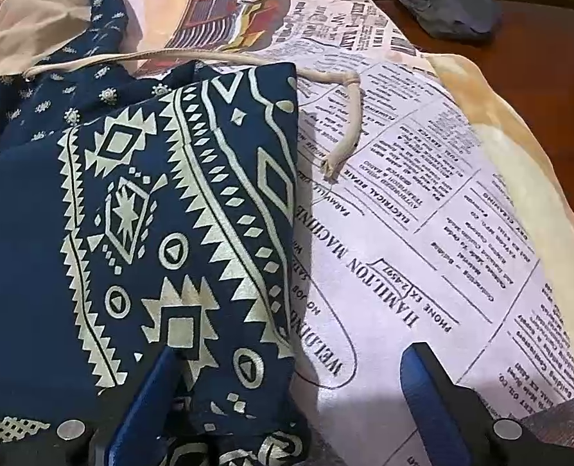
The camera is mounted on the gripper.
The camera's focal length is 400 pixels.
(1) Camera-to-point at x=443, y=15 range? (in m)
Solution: About 1.051 m
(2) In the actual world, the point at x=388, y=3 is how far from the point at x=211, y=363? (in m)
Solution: About 1.502 m
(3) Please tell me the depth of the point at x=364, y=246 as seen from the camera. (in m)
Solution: About 0.144 m
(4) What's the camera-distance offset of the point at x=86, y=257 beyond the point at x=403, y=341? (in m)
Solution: About 0.025 m
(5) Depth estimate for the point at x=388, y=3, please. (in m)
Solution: About 1.256 m
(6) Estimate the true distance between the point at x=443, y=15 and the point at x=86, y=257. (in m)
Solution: About 1.285 m
